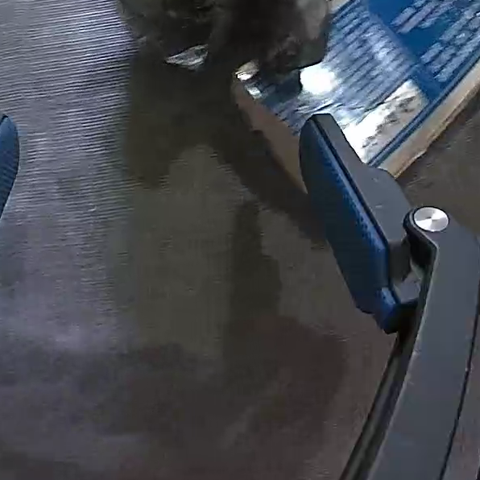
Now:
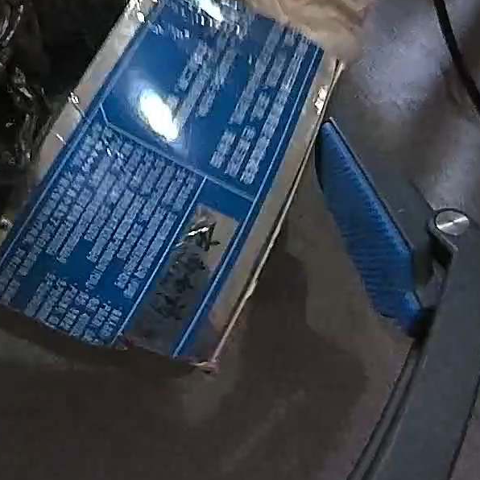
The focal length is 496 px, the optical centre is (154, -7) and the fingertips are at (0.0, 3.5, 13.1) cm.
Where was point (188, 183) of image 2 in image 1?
[404, 65]
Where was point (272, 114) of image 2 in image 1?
[468, 45]
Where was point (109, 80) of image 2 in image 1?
out of view
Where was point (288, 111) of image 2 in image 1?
[479, 48]
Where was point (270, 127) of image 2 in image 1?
[465, 52]
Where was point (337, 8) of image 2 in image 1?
out of view
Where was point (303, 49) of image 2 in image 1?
out of view
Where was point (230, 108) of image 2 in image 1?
[443, 30]
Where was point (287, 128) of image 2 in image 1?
[476, 57]
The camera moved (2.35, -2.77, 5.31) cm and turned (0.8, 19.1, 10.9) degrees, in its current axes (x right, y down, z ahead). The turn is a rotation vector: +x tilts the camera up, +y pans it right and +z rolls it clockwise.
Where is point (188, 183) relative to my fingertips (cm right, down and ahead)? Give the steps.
Same point in image 1: (404, 65)
Lens distortion: noticeable, but triangulation still works here
Without the rotation = (404, 65) rotated by (-0.8, -19.1, -10.9) degrees = (230, 35)
Shift in y = 35 - 183 = -148 px
Pixels from centre = 35 - (-7) = 42 px
Depth = (focal length × move down - pixels from centre × move ahead) / shift = (496 × (-2.77) - 42 × 5.31) / (-148) = (-1373.92 - 223.02) / (-148) = -1596.94 / (-148) = 10.8 cm
Right of the camera ≈ 0.8 cm
Down from the camera ≈ 4.3 cm
Offset = (right, down, depth) - fingertips = (0.8, 4.3, 10.8) - (0.0, 3.5, 13.1) = (0.8, 0.8, -2.3) cm
Between the fingers? maybe
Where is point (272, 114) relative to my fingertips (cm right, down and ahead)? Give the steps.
Same point in image 1: (468, 45)
Lens distortion: too large to triangulate
Depth ≈ 11.3 cm
Right of the camera ≈ 2.8 cm
Down from the camera ≈ 2.9 cm
Offset = (right, down, depth) - fingertips = (2.8, 2.9, 11.3) - (0.0, 3.5, 13.1) = (2.8, -0.6, -1.8) cm
Between the fingers? maybe
